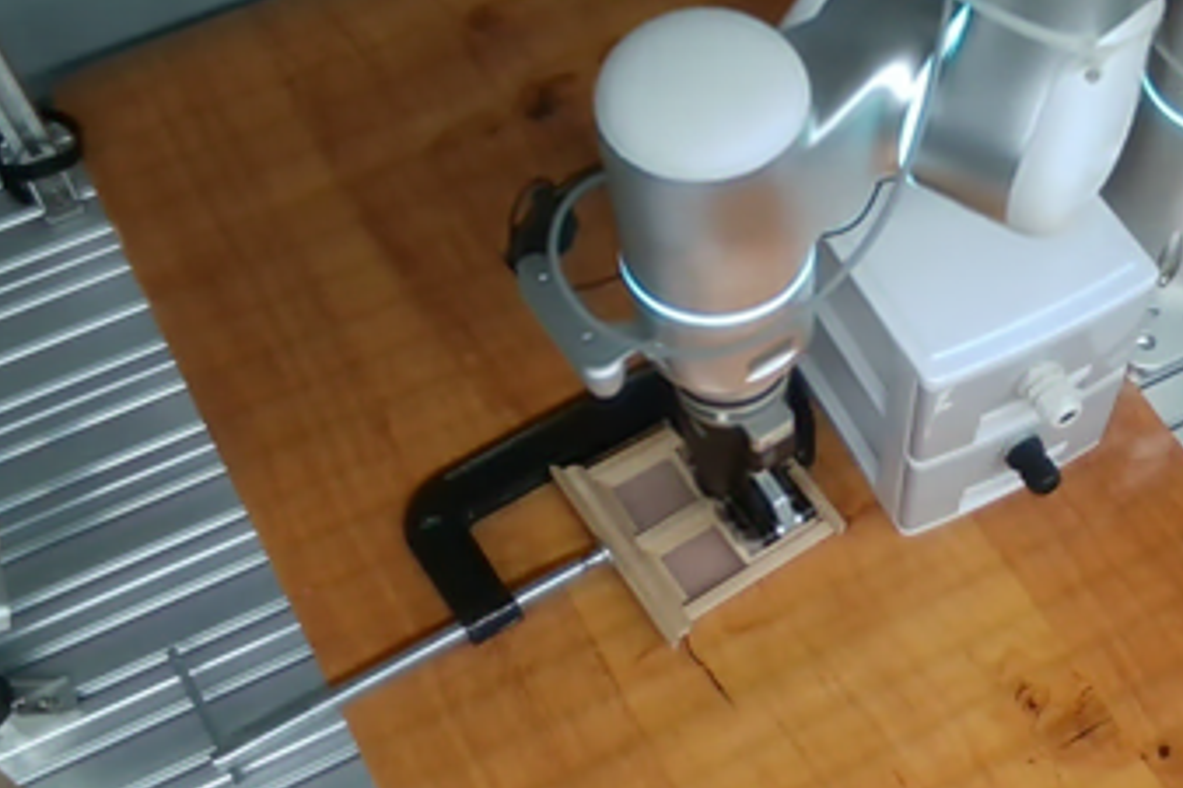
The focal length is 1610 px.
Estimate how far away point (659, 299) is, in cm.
79.3
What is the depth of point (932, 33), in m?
0.748
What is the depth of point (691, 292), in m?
0.777
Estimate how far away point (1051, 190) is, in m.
0.748
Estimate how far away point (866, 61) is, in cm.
73.1
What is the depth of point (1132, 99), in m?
0.758
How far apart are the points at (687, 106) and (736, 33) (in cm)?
3.9
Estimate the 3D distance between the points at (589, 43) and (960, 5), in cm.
18.3
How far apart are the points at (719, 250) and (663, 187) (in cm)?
4.9
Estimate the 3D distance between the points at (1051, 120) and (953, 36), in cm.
6.4
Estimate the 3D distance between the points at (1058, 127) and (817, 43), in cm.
11.6
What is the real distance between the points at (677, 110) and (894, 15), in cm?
13.6
